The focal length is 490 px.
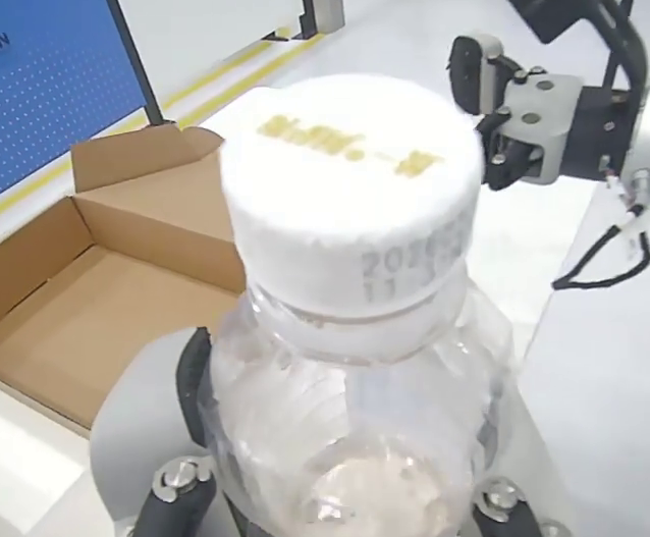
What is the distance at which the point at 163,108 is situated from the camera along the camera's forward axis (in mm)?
3078

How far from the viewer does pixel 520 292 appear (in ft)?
1.595

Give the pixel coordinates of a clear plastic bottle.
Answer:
[348,409]

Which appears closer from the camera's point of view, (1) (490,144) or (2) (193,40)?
(1) (490,144)

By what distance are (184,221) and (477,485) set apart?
18.87 inches

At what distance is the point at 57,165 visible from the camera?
2575 millimetres

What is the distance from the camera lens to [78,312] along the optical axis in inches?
21.18

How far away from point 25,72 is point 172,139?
6.856 feet

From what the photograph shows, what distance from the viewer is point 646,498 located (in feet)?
3.132

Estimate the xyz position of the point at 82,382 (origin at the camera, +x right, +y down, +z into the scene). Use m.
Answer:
(-0.229, 0.106, 0.462)

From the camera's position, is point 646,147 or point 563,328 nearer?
point 646,147

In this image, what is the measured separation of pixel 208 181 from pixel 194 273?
0.480ft

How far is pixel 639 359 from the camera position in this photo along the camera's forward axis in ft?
4.147

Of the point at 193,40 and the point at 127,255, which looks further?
the point at 193,40

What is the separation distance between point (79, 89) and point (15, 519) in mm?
2638

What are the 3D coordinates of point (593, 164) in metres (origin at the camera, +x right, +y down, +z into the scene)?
(0.173, -0.068, 0.320)

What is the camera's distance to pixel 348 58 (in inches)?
137.26

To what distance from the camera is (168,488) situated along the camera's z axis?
86mm

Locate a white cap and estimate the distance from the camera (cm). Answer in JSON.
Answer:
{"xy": [354, 173], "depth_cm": 7.1}
